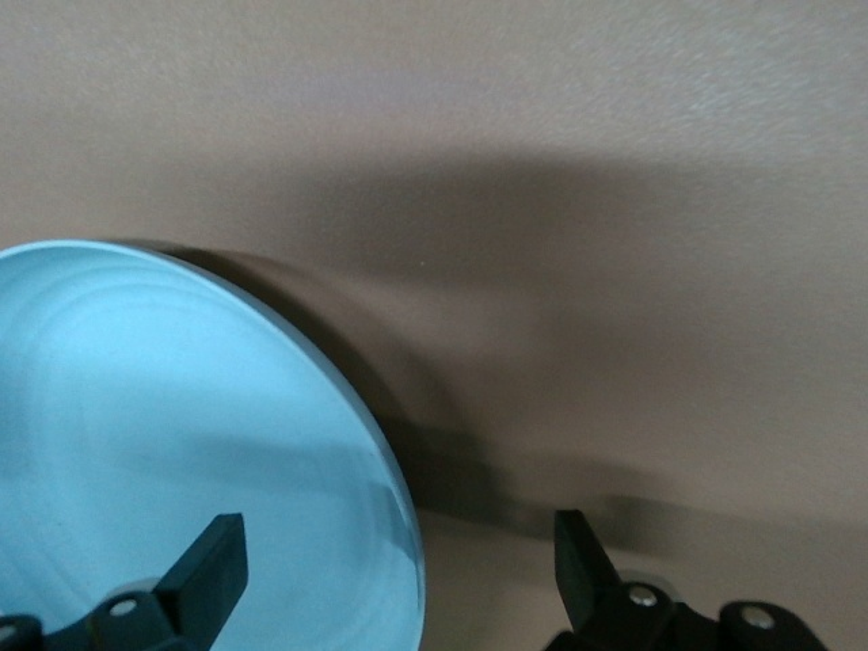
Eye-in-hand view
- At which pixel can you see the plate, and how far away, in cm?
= column 178, row 448, 19.2 centimetres
